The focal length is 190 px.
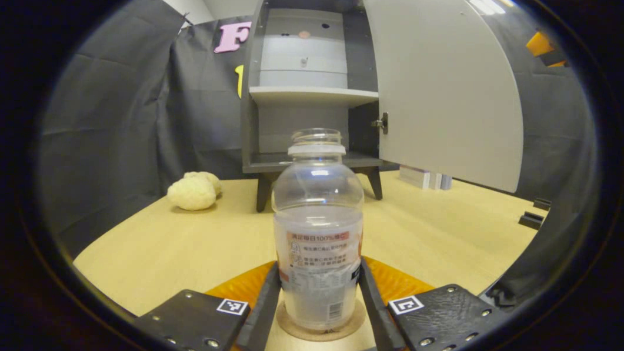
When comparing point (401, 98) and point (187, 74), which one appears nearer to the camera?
point (401, 98)

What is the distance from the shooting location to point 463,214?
1.244 ft

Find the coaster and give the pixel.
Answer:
(321,328)

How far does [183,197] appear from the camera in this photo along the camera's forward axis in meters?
0.426

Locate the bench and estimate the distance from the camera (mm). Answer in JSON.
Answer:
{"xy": [185, 243], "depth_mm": 294}

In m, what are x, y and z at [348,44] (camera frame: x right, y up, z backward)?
(0.159, 0.642, -0.621)

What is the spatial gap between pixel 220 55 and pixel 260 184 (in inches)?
42.62

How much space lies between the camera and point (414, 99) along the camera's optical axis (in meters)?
0.324

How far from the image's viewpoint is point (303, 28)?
1.972 ft

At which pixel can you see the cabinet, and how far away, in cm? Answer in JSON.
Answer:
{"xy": [307, 73], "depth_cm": 66.5}

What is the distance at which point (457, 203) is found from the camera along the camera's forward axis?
0.456 meters

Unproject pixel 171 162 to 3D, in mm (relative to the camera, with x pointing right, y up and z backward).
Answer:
(-817, 67, -868)

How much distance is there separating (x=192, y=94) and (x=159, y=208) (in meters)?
0.797

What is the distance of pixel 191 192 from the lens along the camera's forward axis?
43.6 centimetres

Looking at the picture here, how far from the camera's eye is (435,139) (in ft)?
0.951

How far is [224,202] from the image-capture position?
1.756 ft

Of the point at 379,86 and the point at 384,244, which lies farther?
the point at 379,86

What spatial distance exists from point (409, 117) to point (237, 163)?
86.6 cm

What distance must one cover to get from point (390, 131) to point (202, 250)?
512mm

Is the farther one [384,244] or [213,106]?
[213,106]
